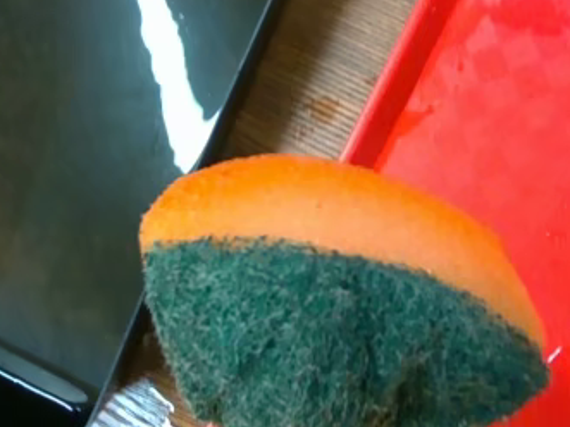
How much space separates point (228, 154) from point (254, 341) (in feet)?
0.597

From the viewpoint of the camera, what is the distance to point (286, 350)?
0.063 m

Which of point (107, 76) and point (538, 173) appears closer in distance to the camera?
point (538, 173)

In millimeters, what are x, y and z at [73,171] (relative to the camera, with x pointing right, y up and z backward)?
(-93, 18, -247)

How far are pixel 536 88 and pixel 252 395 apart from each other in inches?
7.96

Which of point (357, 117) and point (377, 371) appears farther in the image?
point (357, 117)

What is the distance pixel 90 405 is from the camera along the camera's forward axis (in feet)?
0.787

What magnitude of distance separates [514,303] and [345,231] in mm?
25

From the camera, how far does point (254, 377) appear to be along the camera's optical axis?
64mm

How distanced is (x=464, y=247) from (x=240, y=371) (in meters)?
0.033

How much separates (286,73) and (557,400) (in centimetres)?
17.2

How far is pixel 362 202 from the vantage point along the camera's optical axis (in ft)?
0.237

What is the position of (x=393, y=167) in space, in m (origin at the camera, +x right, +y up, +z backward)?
(0.044, 0.018, -0.229)

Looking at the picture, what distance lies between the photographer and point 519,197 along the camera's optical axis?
222 mm

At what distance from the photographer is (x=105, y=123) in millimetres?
246

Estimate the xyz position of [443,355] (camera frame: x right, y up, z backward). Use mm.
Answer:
(20, -18, -68)

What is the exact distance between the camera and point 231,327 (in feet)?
0.214

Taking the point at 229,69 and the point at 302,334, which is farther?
the point at 229,69

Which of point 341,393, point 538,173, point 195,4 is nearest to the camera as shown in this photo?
point 341,393

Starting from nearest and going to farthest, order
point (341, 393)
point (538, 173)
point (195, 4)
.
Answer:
point (341, 393)
point (538, 173)
point (195, 4)

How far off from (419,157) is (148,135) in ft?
0.375

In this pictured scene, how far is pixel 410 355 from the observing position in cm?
6.7

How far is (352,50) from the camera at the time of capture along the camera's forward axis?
0.773ft
